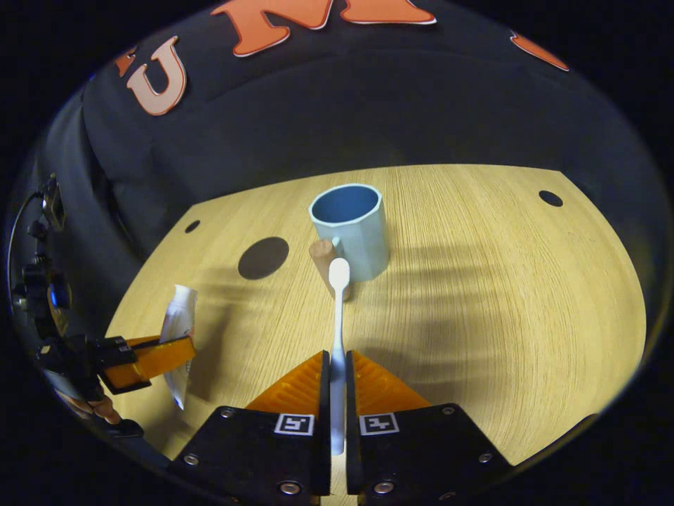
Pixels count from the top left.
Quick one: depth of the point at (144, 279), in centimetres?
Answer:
Depth: 40.4 centimetres.
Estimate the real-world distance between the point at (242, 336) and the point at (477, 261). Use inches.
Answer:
Estimated: 12.0 inches.
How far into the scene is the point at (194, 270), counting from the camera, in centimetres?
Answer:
The camera is 36.2 centimetres from the point at (194, 270).
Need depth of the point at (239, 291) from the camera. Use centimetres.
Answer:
It's 29.6 centimetres away.
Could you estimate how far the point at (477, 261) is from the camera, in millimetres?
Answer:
Somewhere near 234 millimetres.
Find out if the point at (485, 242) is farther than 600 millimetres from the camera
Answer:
Nope
